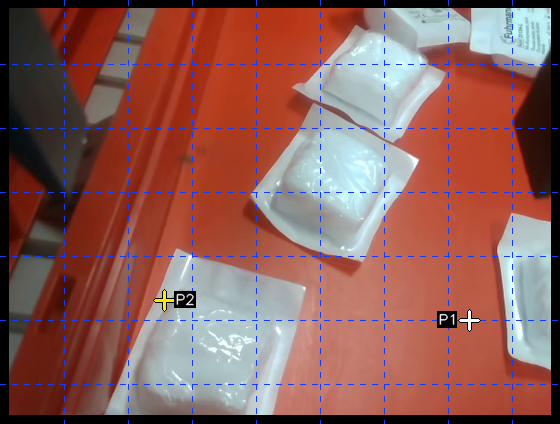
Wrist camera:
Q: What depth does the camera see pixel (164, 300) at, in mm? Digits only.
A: 274
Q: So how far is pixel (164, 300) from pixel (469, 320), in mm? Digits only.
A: 156
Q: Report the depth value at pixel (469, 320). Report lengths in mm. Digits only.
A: 295
